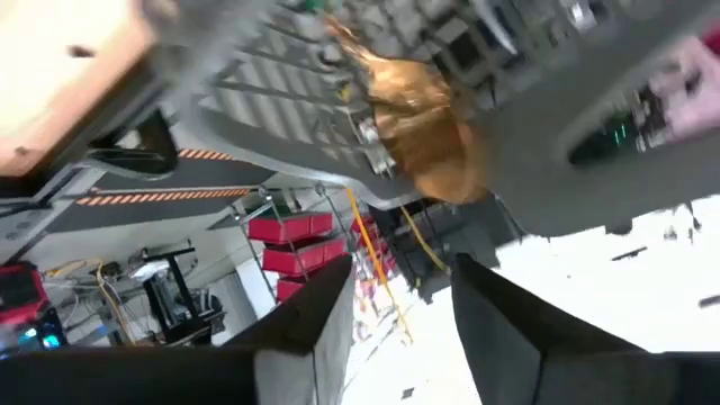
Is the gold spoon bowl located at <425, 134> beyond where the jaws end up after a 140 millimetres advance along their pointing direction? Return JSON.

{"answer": false}

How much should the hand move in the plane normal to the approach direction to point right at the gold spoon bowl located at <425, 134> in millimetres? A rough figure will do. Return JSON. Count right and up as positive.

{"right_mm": 16, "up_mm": 29}

